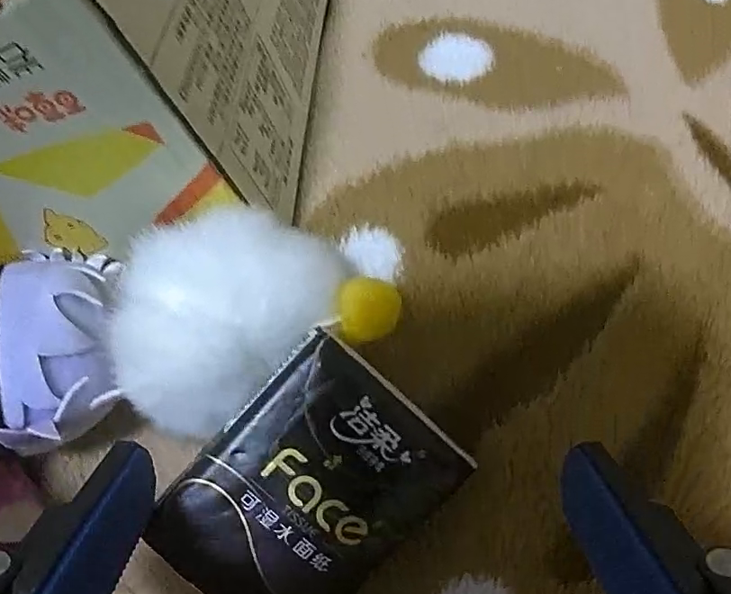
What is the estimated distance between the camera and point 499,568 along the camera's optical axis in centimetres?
11.7

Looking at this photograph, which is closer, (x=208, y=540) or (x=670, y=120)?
(x=208, y=540)

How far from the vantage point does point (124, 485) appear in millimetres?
94

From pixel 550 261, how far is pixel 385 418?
6.6cm

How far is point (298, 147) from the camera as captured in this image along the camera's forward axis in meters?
0.175

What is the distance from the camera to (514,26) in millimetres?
187

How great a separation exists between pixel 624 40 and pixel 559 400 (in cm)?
13.6

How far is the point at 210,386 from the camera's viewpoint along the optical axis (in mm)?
116

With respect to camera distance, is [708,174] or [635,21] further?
[635,21]

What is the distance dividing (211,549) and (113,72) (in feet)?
0.325

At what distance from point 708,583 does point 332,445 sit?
76 millimetres

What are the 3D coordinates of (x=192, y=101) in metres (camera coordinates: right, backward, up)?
(-0.037, -0.110, 0.042)

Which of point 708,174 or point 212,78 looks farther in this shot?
point 708,174

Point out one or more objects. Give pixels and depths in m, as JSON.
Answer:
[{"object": "black tissue pack", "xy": [311, 509], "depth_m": 0.109}, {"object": "white pompom", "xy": [216, 320], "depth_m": 0.117}]

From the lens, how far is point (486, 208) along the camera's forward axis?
0.512 ft

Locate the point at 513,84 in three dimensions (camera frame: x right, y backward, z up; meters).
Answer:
(0.050, -0.174, 0.072)

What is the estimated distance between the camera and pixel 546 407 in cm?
13.0

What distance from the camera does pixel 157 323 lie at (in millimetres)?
118
